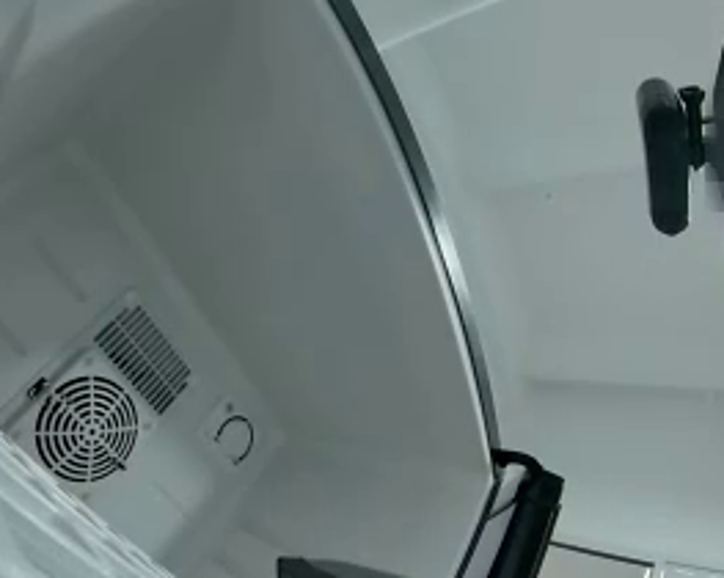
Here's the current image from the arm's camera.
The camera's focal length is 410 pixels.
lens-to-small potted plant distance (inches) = small potted plant not found
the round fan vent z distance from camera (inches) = 9
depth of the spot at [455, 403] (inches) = 11
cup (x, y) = no cup in view
